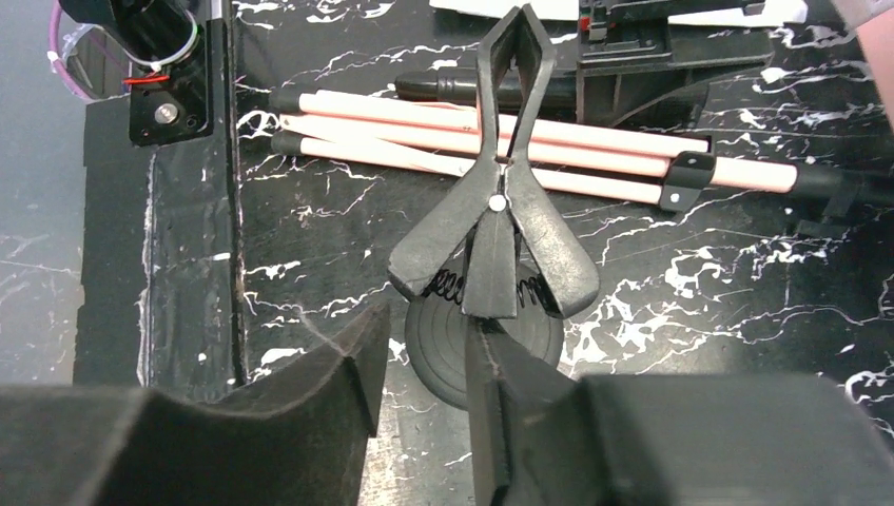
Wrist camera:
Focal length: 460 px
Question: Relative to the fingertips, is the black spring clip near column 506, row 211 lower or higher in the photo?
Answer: higher

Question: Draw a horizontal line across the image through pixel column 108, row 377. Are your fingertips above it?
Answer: yes

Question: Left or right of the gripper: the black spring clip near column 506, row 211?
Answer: right

